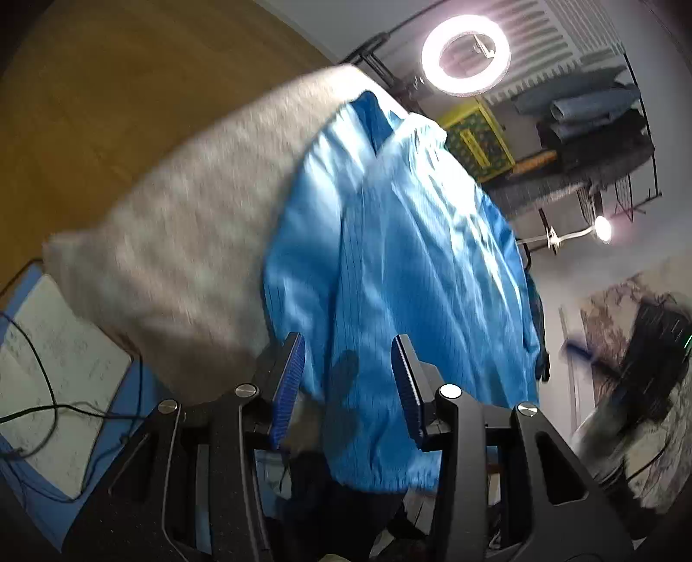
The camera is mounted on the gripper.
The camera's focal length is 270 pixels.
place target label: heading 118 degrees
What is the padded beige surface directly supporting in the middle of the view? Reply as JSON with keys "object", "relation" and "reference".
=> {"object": "shiny blue garment", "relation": "on", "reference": "padded beige surface"}
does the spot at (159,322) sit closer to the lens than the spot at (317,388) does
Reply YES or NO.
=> YES
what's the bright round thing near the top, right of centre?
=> It's a lit ring light.
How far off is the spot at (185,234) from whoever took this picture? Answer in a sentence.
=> The depth is 14.6 cm.
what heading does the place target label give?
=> 118 degrees
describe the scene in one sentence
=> A two-fingered gripper reaches toward a shiny blue piece of clothing on a beige padded surface, with a lit ring light and a clothes rack behind and another blurry dark gripper-like device at the right.
